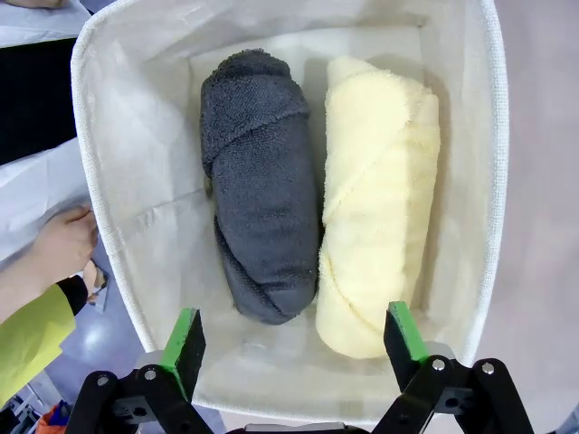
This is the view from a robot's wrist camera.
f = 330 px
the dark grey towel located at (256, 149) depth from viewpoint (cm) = 20.9
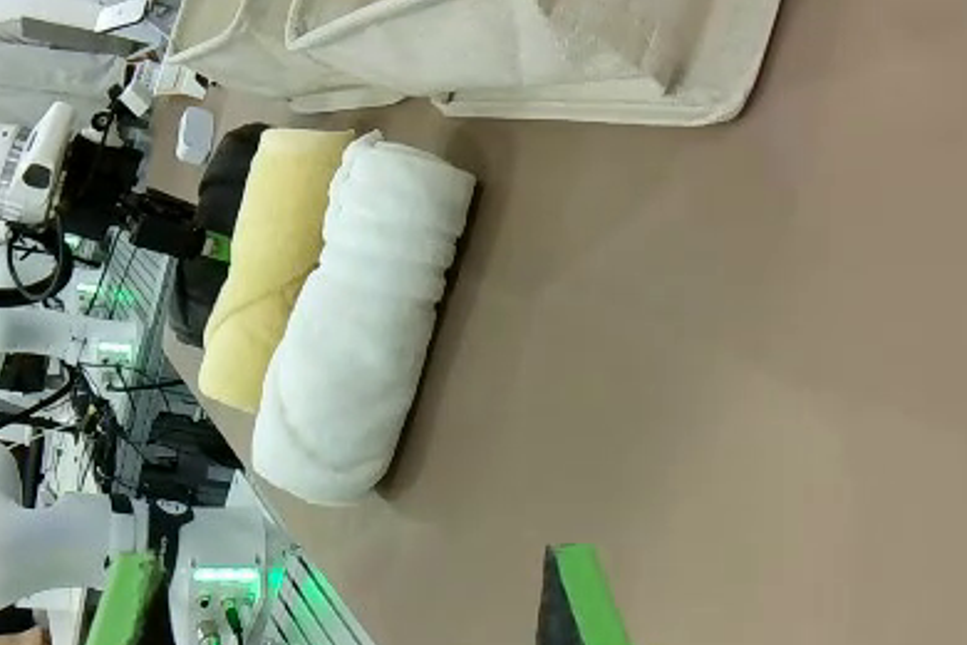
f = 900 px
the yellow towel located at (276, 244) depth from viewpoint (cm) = 64.9
